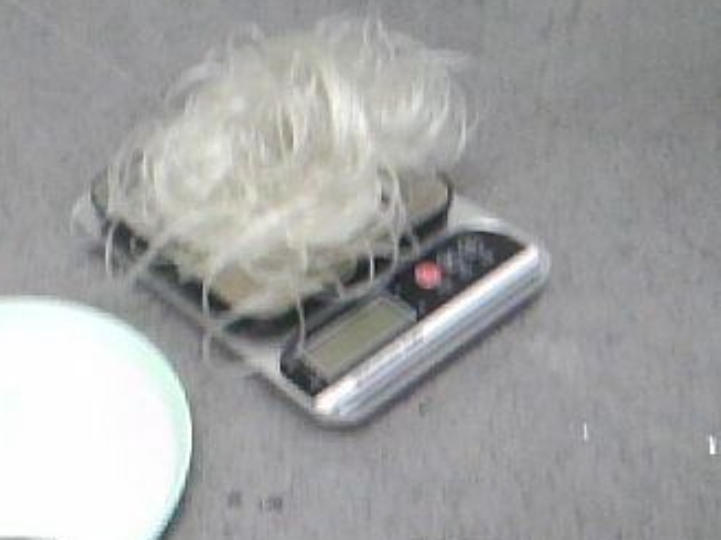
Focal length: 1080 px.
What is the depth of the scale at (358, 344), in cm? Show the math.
Physical size ≈ 15.5 cm
Edges: (232, 349), (545, 249)
Apparent size = sqrt((545 - 232)^2 + (349 - 249)^2) = 329 px
Depth = focal length * physical size / apparent size = 1080 * 15.5 / 329 = 50.9 cm
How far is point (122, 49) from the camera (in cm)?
69.4
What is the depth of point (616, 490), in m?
0.436
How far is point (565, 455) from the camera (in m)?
0.450
